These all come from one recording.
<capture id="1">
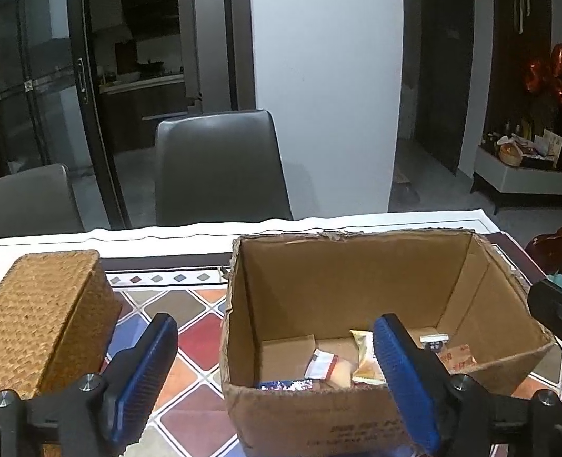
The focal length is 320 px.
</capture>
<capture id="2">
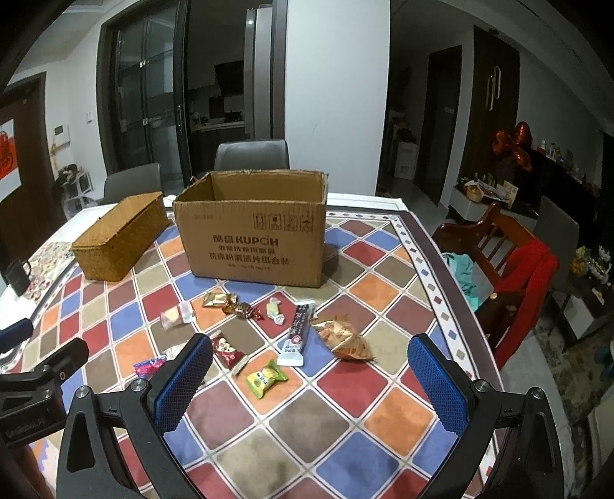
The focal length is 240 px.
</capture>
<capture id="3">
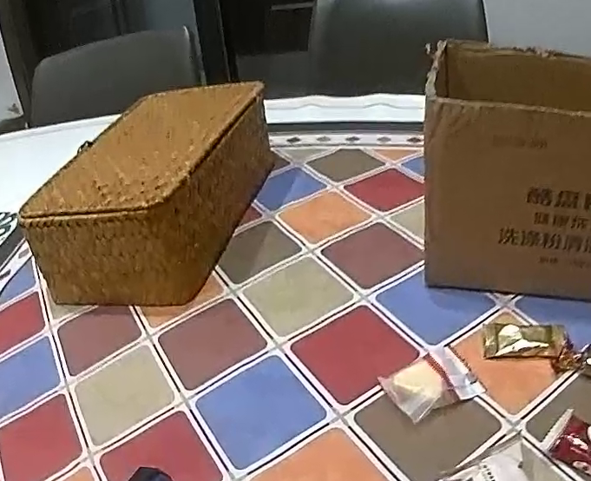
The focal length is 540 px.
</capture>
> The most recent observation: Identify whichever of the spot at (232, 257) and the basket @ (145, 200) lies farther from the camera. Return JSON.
{"value": "spot at (232, 257)"}
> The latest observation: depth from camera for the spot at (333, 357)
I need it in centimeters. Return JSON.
{"value_cm": 35.3}
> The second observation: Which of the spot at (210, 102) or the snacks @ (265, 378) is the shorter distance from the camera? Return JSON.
{"value": "snacks @ (265, 378)"}
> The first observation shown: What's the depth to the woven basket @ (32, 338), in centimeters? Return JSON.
{"value_cm": 24.1}
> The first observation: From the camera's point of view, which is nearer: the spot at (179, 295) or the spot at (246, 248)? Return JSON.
{"value": "spot at (246, 248)"}
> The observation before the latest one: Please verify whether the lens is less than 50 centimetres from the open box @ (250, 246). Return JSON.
{"value": true}
